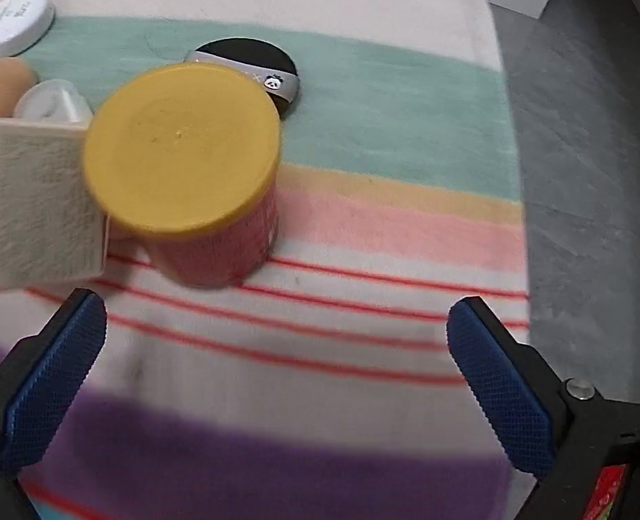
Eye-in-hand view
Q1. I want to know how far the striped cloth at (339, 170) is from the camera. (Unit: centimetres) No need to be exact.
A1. 18 centimeters

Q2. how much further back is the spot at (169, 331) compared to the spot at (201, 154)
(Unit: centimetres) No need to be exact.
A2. 4 centimeters

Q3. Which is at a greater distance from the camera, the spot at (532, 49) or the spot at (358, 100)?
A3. the spot at (532, 49)

